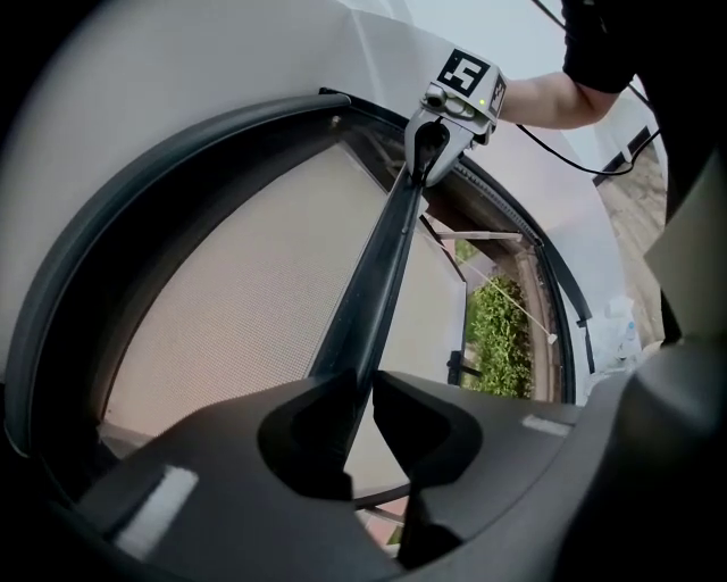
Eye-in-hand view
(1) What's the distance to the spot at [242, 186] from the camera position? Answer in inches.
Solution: 8.2 inches
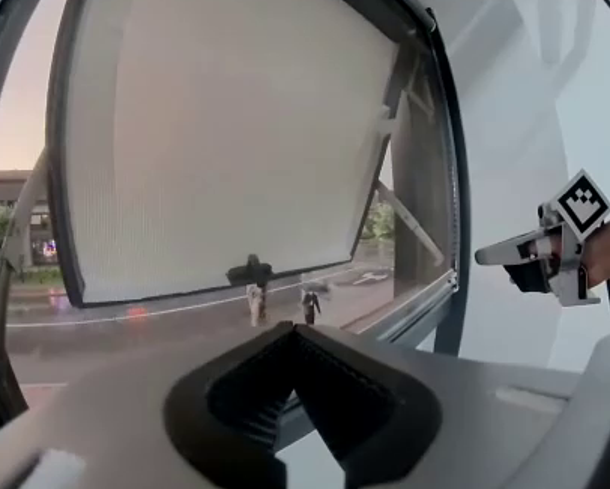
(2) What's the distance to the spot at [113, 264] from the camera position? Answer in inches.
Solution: 14.5 inches
